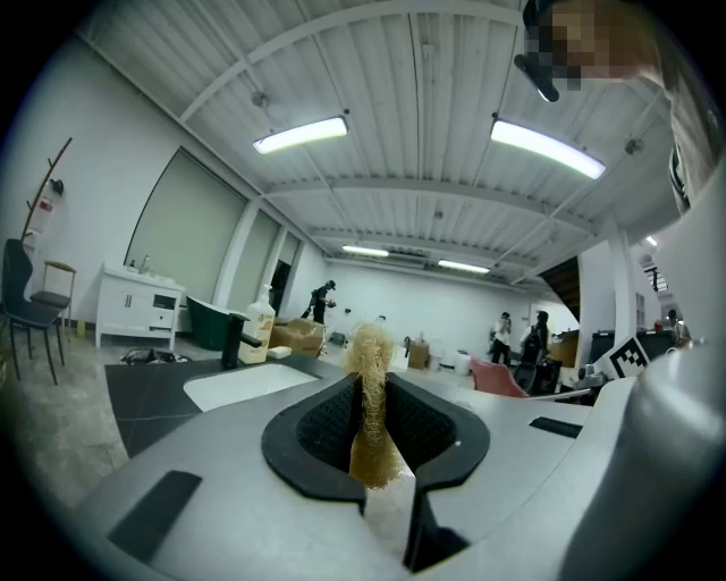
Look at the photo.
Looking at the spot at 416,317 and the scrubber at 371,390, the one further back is the spot at 416,317.
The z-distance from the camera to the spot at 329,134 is 131 centimeters.
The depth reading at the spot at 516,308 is 420 centimeters.
